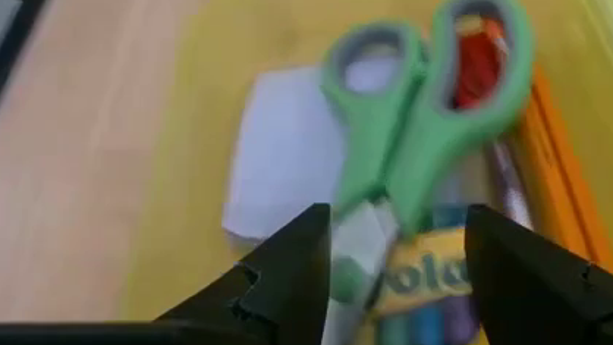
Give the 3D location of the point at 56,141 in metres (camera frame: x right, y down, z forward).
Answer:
(-0.110, -0.014, 0.221)

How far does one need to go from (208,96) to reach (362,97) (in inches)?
3.16

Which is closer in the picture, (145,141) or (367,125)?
(367,125)

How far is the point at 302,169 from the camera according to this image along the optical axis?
0.513 ft

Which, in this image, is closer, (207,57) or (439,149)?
(439,149)

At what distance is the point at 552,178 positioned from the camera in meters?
0.137

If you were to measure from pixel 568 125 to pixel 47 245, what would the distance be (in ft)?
0.649

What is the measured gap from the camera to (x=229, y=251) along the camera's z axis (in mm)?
166

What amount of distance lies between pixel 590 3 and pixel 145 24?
21.3 centimetres

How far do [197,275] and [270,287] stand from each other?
0.328 feet

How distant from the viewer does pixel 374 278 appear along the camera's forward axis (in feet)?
0.407

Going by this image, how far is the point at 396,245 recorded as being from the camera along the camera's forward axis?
128mm

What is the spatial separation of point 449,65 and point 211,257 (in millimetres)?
101

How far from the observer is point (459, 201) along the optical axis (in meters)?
0.134

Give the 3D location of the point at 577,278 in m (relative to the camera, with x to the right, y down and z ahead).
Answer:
(0.040, 0.016, 0.066)

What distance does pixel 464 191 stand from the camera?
0.137 metres

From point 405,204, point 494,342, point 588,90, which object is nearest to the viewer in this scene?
point 494,342

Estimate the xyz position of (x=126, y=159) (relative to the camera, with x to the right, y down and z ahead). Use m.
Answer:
(-0.074, -0.006, 0.204)

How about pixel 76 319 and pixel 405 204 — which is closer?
pixel 405 204

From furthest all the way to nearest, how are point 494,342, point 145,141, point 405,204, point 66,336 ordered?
1. point 145,141
2. point 405,204
3. point 494,342
4. point 66,336

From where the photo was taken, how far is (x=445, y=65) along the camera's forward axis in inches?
5.57

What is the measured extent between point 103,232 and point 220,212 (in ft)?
0.157

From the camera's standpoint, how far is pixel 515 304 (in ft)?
0.258
